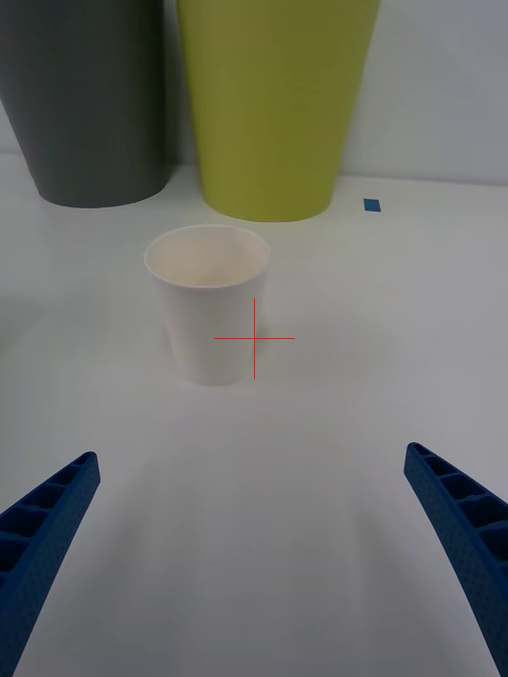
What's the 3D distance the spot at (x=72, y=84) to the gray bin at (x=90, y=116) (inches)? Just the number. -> 1.2
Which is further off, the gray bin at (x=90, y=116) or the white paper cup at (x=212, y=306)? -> gray bin
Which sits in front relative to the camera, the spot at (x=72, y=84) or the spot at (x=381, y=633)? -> spot at (x=381, y=633)
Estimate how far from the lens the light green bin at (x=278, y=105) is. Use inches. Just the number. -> 14.7
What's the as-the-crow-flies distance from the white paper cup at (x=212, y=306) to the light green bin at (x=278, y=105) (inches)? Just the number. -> 10.1
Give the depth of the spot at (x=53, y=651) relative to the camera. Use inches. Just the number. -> 6.2
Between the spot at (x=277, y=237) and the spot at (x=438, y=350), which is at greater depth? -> spot at (x=277, y=237)
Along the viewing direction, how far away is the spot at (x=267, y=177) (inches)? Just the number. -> 16.6
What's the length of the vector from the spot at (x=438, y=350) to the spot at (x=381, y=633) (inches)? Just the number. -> 7.6
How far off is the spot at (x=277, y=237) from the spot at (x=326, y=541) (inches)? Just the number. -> 12.2
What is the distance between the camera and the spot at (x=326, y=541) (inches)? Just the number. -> 7.6
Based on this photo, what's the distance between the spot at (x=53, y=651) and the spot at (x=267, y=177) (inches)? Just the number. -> 15.8
